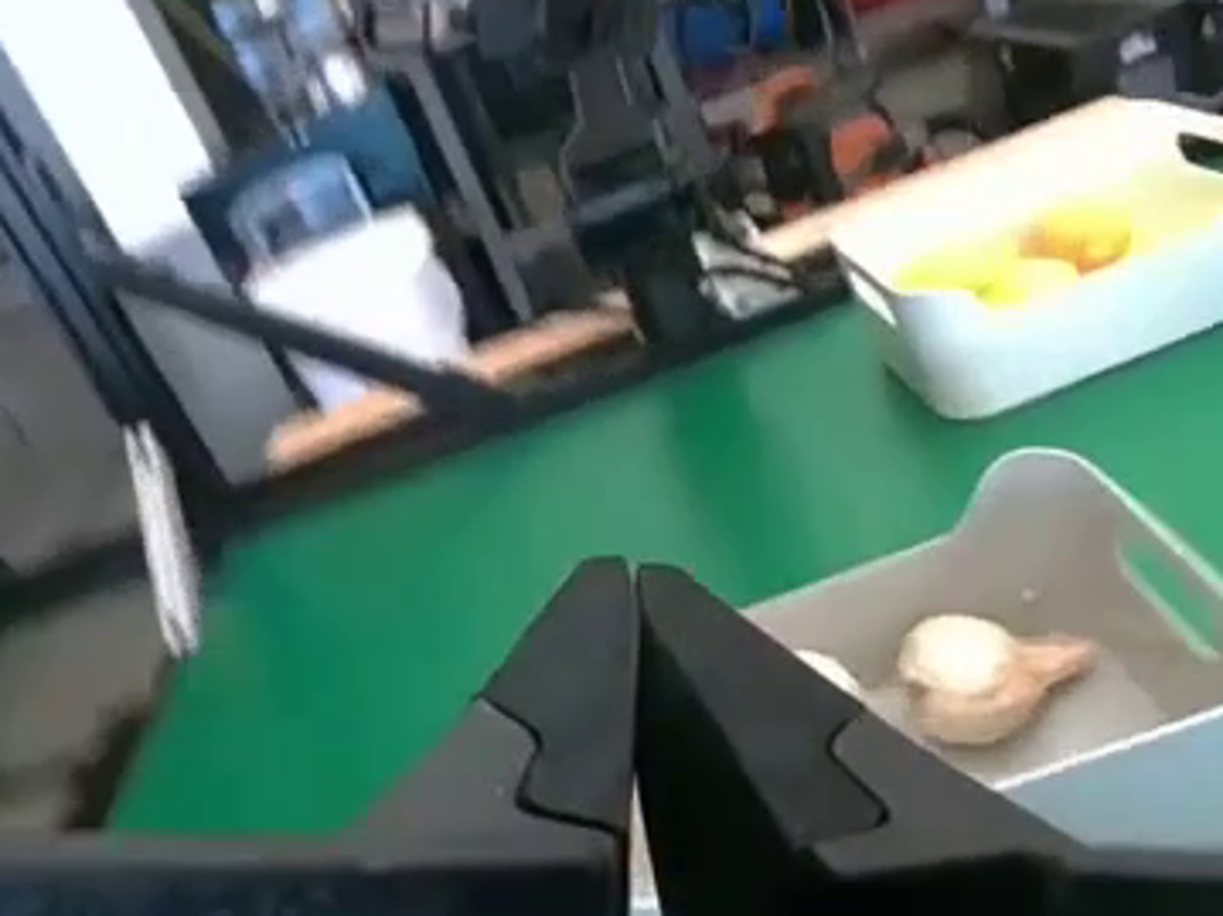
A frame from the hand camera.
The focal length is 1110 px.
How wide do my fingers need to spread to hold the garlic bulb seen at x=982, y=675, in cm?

3.8 centimetres

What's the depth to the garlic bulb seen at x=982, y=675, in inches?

14.4 inches

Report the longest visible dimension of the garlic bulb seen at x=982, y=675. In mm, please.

58 millimetres

